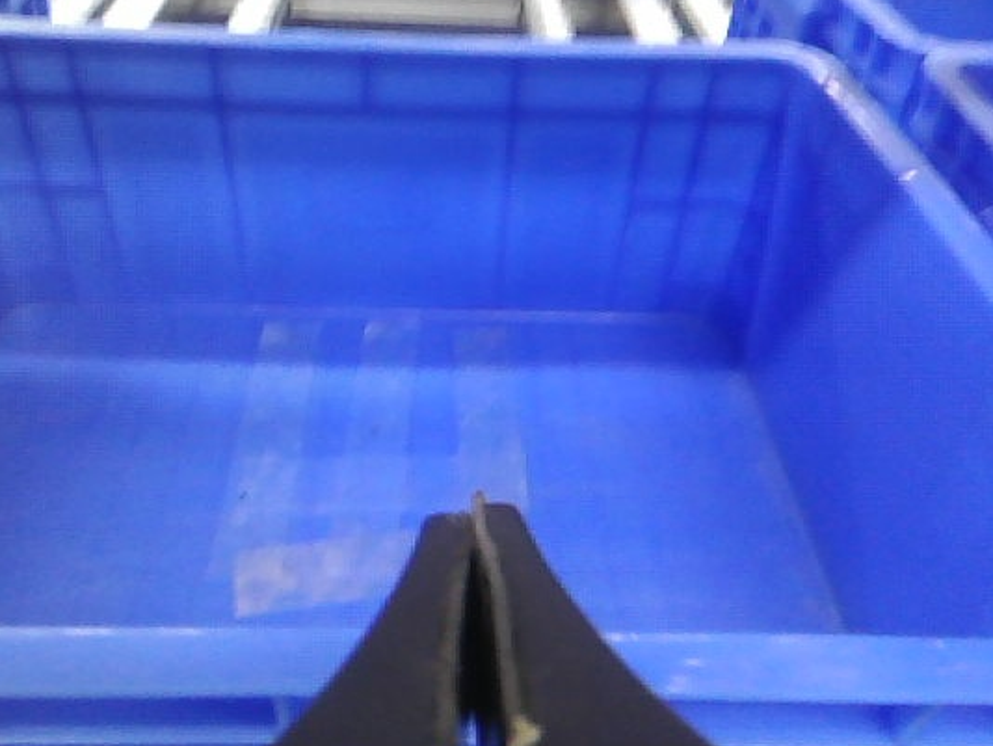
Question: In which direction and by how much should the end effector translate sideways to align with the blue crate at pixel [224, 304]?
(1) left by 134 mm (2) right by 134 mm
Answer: (1) left by 134 mm

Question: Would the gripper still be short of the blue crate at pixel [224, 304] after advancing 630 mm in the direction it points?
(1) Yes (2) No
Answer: (2) No

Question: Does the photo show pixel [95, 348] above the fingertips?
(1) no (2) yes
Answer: (2) yes

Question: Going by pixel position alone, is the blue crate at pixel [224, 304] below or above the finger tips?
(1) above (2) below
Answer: (1) above

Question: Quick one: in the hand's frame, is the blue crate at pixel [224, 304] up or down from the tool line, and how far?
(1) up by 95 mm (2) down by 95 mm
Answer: (2) down by 95 mm

